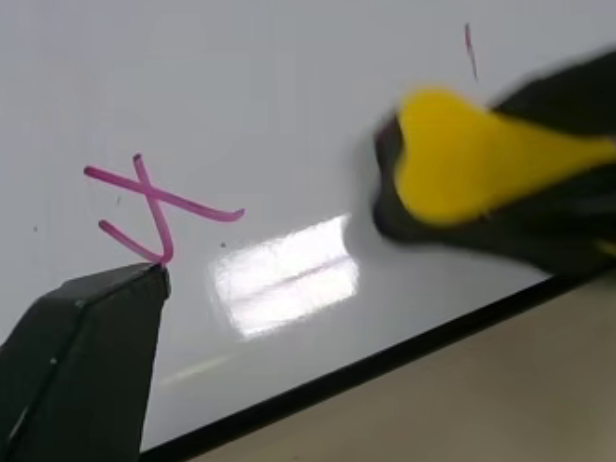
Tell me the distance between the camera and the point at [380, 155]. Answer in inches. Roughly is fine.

7

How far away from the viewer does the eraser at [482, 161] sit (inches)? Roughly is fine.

7

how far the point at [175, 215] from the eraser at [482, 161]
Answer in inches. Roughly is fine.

3

